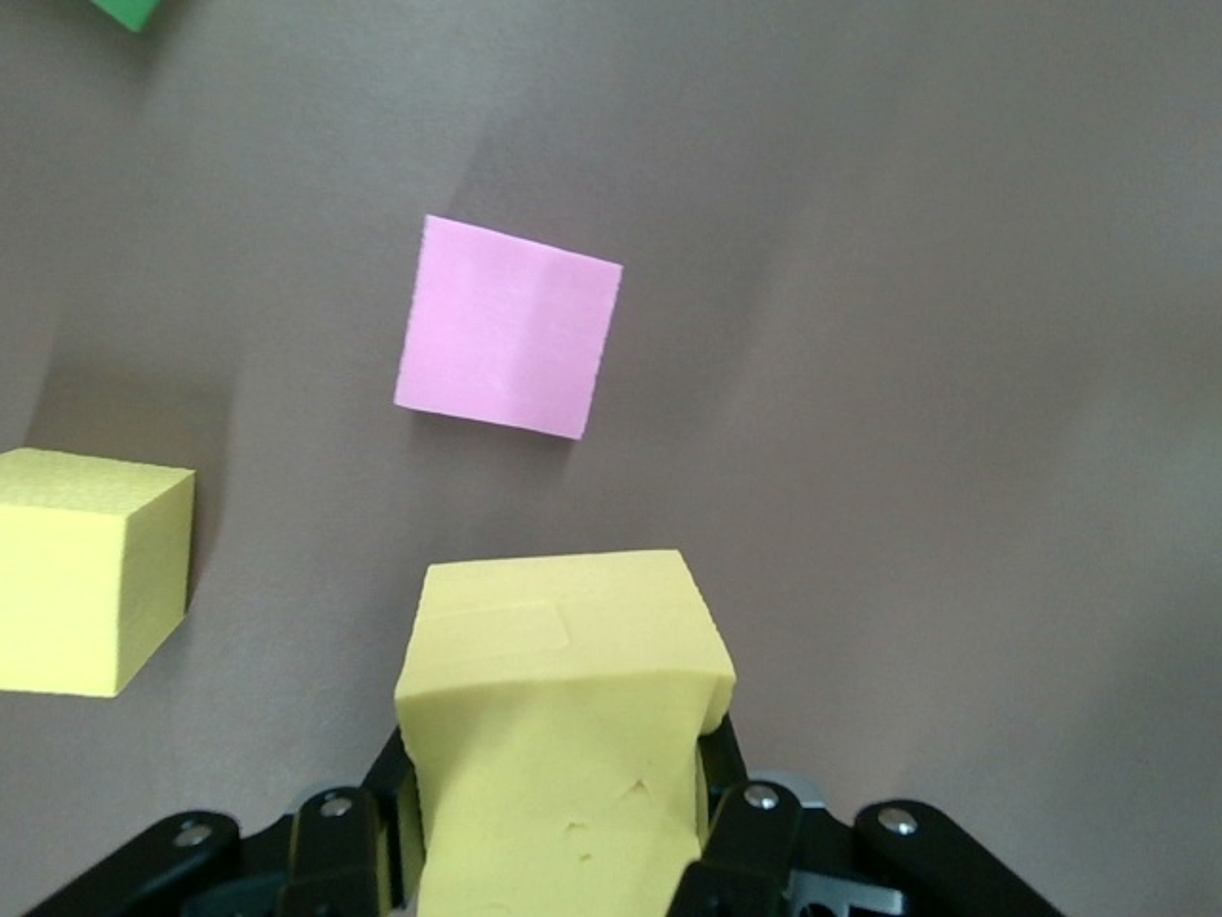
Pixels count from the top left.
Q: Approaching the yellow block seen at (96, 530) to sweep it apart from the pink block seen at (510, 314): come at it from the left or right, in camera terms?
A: right
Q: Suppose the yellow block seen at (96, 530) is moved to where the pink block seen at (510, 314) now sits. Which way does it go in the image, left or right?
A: right
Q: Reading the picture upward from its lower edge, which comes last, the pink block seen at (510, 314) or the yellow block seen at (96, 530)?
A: the pink block
